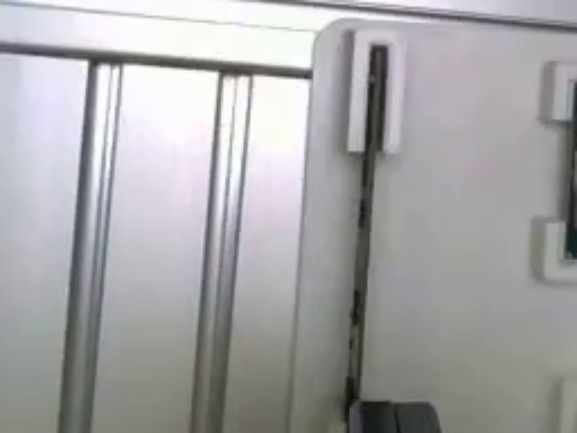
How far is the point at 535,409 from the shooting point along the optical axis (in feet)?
0.91

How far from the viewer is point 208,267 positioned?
0.28m

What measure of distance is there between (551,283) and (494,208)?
0.03 meters

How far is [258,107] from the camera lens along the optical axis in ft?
0.90

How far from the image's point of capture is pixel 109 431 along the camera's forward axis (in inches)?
11.16

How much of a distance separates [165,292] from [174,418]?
3.9 cm

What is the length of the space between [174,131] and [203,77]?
1.9 cm

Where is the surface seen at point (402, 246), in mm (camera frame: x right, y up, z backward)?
(35, -9, -272)

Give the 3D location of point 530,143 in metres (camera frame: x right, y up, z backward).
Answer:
(0.075, 0.023, -0.270)

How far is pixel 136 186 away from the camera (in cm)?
27.6

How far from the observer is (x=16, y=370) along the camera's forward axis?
0.920 ft

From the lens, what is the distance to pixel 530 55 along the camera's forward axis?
26.8 centimetres

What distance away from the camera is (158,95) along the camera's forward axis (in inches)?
10.75

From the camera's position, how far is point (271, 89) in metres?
0.27

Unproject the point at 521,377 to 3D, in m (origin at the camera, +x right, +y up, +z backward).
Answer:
(0.071, -0.048, -0.276)

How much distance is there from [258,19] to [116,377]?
0.388ft
